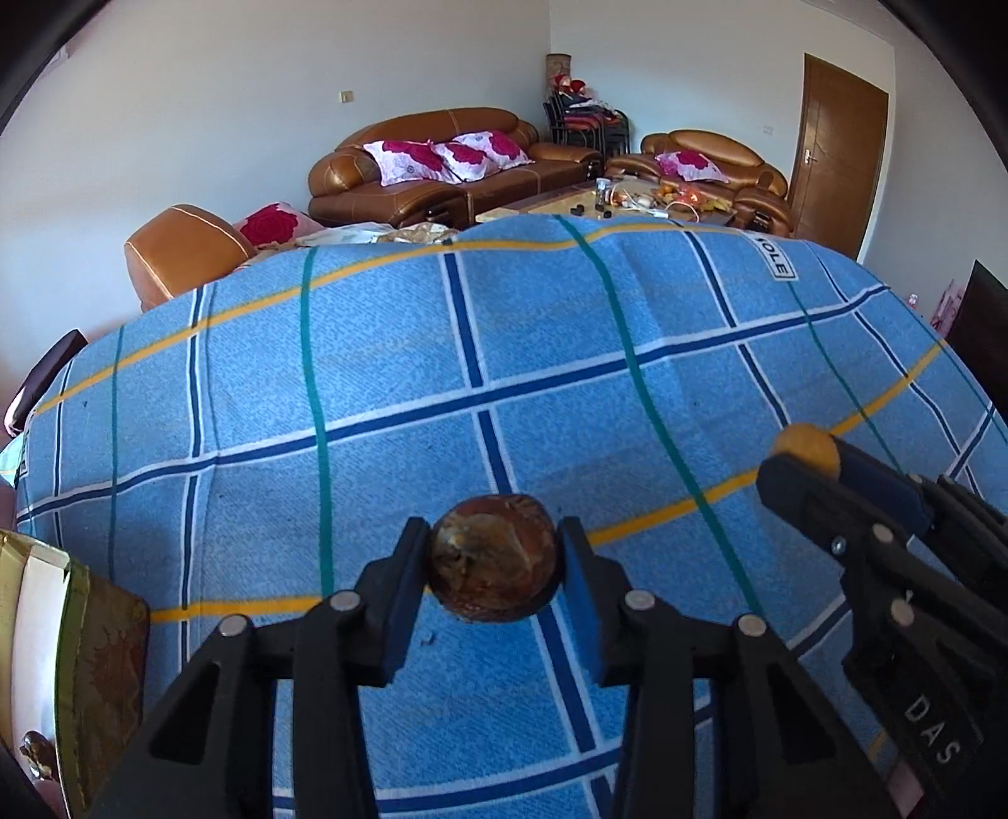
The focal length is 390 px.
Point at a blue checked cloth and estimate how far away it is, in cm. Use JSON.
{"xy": [390, 353], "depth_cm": 17.2}
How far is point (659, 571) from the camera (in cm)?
12.9
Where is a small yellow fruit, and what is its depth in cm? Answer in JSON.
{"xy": [803, 445], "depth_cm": 9.1}
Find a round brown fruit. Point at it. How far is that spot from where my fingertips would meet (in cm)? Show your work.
Where the fingertips would meet: pixel (492, 531), depth ≈ 13.1 cm
Round brown fruit: pixel (496, 558), depth ≈ 9.9 cm
Forward = object depth - fingertip depth = 9.9 - 13.1 = -3.2 cm
Right of the fingertips ≈ 0.1 cm
Down from the fingertips ≈ -0.1 cm
Straight-line distance = √(forward² + right² + down²) = √((-3.2)² + 0.1² + (-0.1)²) = 3.2 cm
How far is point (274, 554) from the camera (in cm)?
13.8
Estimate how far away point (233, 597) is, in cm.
12.3
